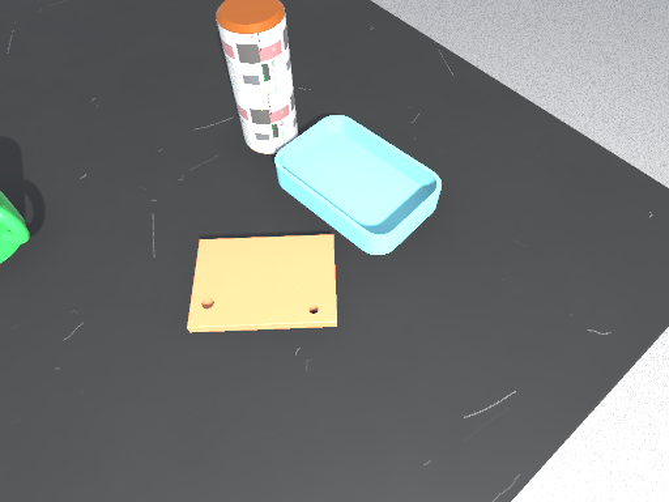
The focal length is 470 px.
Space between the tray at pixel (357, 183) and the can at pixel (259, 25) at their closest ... 0.5 inches
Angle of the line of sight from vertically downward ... 33 degrees
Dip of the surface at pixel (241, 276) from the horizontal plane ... 0 degrees
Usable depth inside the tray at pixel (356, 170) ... 0.8 inches
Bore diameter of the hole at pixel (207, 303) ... 0.4 inches
